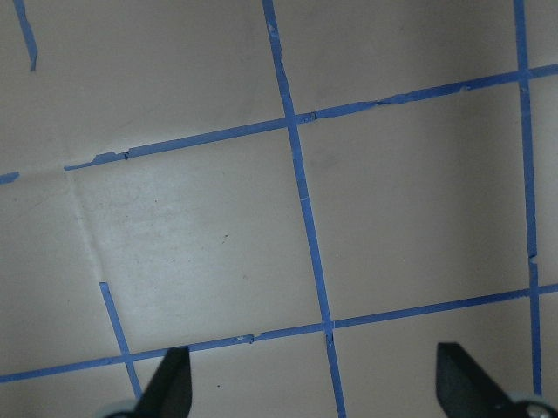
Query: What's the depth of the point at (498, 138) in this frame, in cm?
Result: 42.2 cm.
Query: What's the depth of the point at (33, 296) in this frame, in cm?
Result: 47.1 cm.
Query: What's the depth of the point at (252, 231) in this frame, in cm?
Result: 45.1 cm.
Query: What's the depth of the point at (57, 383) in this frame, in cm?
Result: 50.0 cm.
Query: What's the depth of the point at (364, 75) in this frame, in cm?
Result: 40.9 cm.
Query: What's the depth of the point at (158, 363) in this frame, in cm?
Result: 49.2 cm.
